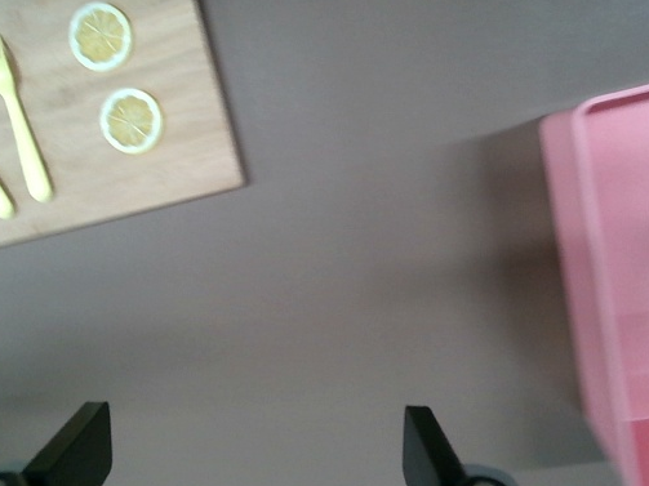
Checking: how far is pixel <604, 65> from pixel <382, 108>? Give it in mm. Just about 185 millimeters.
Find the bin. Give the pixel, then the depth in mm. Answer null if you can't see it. <632, 297>, 466 millimeters
